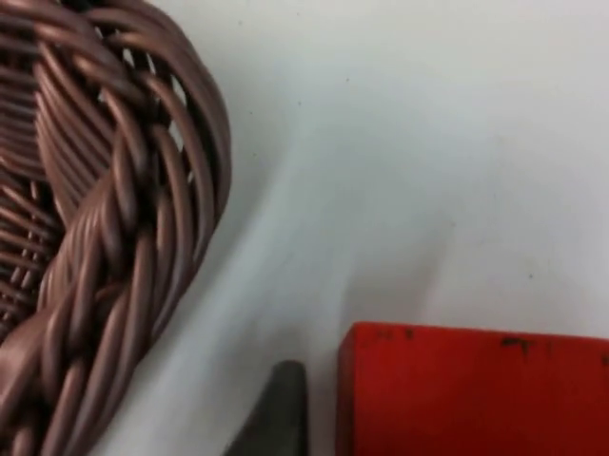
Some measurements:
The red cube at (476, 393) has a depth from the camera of 0.110 meters.
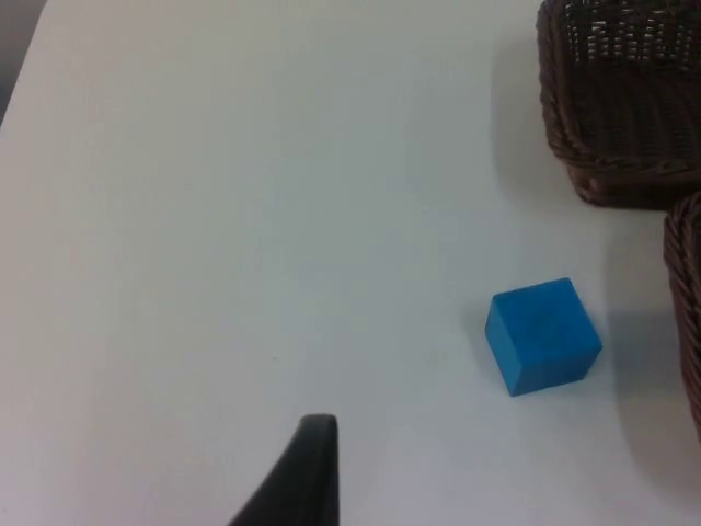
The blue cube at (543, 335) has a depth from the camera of 0.394 meters.
